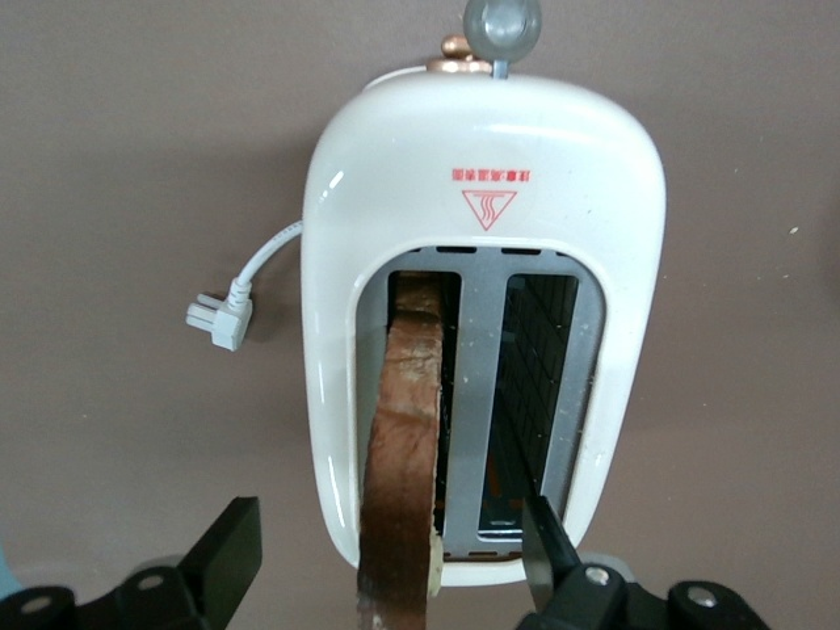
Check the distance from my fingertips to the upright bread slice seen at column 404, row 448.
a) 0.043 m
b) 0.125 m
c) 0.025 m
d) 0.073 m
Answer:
a) 0.043 m
